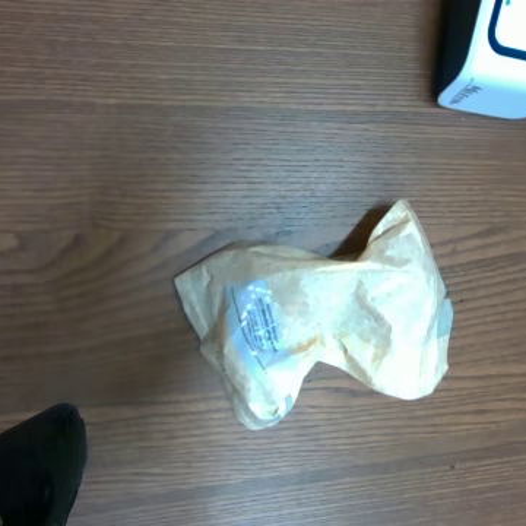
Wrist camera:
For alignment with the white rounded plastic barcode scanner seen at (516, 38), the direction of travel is right.
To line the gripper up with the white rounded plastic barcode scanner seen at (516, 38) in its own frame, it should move 13 cm right and 7 cm up.
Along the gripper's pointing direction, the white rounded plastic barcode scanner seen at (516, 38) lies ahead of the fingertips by 29 cm.
